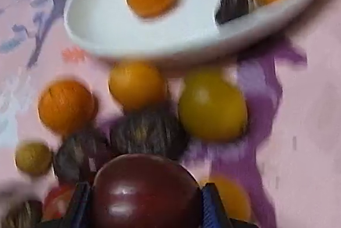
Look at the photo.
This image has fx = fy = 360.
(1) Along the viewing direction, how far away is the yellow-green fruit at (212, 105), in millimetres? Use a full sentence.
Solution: The yellow-green fruit at (212, 105) sits 189 millimetres from the camera.
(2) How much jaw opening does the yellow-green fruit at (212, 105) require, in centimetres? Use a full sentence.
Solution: The true width of the yellow-green fruit at (212, 105) is 3.9 centimetres.
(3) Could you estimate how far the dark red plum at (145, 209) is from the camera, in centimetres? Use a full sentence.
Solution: The camera is separated from the dark red plum at (145, 209) by 10.5 centimetres.
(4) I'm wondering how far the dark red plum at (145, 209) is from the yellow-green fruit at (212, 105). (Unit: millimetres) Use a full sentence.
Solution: The Euclidean distance from the yellow-green fruit at (212, 105) to the dark red plum at (145, 209) measures 96 millimetres.
